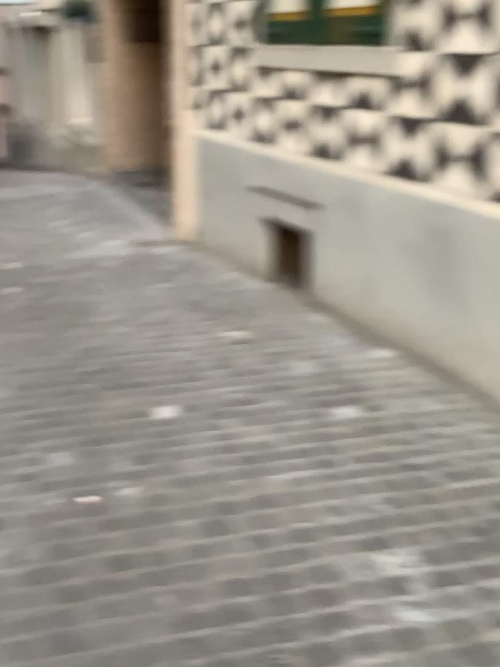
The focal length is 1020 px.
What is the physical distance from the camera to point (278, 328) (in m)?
4.91

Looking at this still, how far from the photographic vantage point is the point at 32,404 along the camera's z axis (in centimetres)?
393

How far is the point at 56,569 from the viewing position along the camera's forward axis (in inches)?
107

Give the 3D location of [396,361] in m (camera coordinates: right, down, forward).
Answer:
(0.63, 0.12, 4.44)

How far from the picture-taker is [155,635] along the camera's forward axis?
244cm

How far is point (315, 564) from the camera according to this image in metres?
2.74

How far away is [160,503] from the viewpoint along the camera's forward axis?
3.10 meters

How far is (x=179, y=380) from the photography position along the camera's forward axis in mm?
4189

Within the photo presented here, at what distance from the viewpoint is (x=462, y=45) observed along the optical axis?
3825mm

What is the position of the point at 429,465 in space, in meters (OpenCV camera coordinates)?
(0.58, 0.42, 3.34)

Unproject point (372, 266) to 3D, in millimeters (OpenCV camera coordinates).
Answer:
(572, -311, 4770)

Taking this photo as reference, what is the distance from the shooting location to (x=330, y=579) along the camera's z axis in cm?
267
